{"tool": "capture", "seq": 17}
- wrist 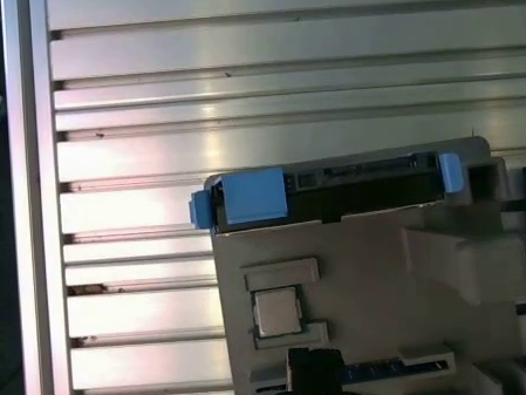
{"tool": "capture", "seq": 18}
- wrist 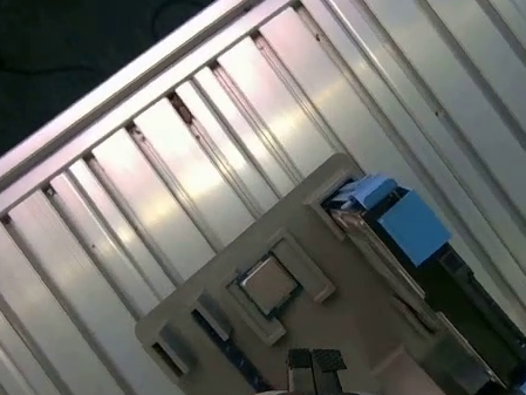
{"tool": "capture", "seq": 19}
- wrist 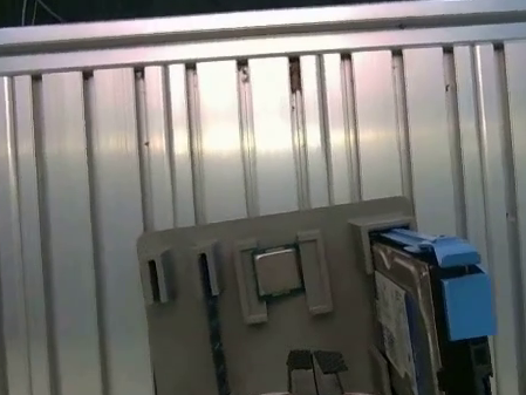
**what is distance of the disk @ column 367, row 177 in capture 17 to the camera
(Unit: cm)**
19.9 cm

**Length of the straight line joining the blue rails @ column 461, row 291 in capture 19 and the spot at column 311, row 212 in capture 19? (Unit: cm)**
16.4 cm

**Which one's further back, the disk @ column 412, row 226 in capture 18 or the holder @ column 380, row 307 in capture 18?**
the holder

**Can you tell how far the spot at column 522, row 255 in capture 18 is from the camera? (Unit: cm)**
34.8 cm

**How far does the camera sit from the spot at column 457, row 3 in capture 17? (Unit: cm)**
35.2 cm

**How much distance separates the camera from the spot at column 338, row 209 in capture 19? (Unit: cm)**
34.6 cm

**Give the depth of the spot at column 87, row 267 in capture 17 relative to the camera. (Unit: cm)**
36.4 cm

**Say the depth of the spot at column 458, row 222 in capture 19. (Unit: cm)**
35.4 cm

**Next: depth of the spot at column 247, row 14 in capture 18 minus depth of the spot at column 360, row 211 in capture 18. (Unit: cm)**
15.7 cm

